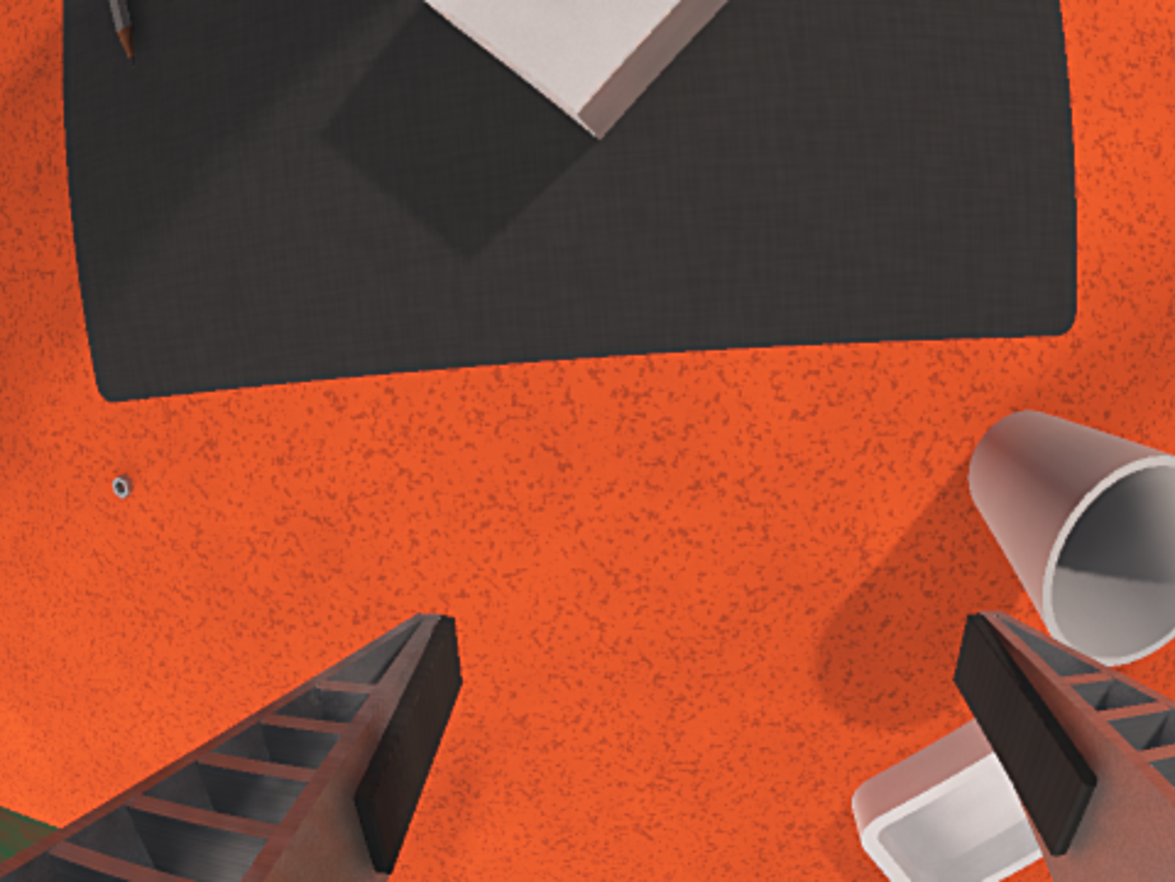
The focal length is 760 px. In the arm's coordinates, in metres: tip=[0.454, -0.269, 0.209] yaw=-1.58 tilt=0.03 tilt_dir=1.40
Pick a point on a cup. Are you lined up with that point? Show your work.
Cup: at (1115, 547)
Spot straight below the gripper: (691, 381)
Offset right in the picture ~ 0.161 m
Offset up in the picture ~ -0.049 m
Picture right, in the arm's axes = (cos(yaw), sin(yaw)) = (cos(-1.58), sin(-1.58)) = (-0.009, -1.000)
Picture up, in the arm's axes = (-sin(yaw), cos(yaw)) = (1.000, -0.009)
Move = offset right * picture right + offset up * picture up = 0.161 * (-0.009, -1.000) + (-0.049) * (1.000, -0.009) = (-0.050, -0.161) m
Goal = tip + move = (0.454, -0.269) + (-0.050, -0.161) = (0.404, -0.430) m
Distance to move = sqrt((-0.050)**2 + (-0.161)**2) = 0.169 m
Lined up (within 0.02 m)? 0.169 >= 0.02, so no
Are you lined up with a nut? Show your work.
Nut: at (118, 486)
Spot straight below the gripper: (691, 381)
Offset right in the picture ~ -0.271 m
Offset up in the picture ~ -0.048 m
Picture right, in the arm's axes = (cos(yaw), sin(yaw)) = (cos(-1.58), sin(-1.58)) = (-0.009, -1.000)
Picture up, in the arm's axes = (-sin(yaw), cos(yaw)) = (1.000, -0.009)
Move = offset right * picture right + offset up * picture up = -0.271 * (-0.009, -1.000) + (-0.048) * (1.000, -0.009) = (-0.046, 0.271) m
Goal = tip + move = (0.454, -0.269) + (-0.046, 0.271) = (0.408, 0.002) m
Distance to move = sqrt((-0.046)**2 + 0.271**2) = 0.275 m
Lined up (within 0.02 m)? 0.275 >= 0.02, so no
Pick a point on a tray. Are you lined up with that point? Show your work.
Tray: at (951, 826)
Spot straight below the gripper: (691, 381)
Offset right in the picture ~ 0.145 m
Offset up in the picture ~ -0.230 m
Picture right, in the arm's axes = (cos(yaw), sin(yaw)) = (cos(-1.58), sin(-1.58)) = (-0.009, -1.000)
Picture up, in the arm's axes = (-sin(yaw), cos(yaw)) = (1.000, -0.009)
Move = offset right * picture right + offset up * picture up = 0.145 * (-0.009, -1.000) + (-0.230) * (1.000, -0.009) = (-0.231, -0.143) m
Goal = tip + move = (0.454, -0.269) + (-0.231, -0.143) = (0.223, -0.412) m
Distance to move = sqrt((-0.231)**2 + (-0.143)**2) = 0.272 m
Lined up (within 0.02 m)? 0.272 >= 0.02, so no
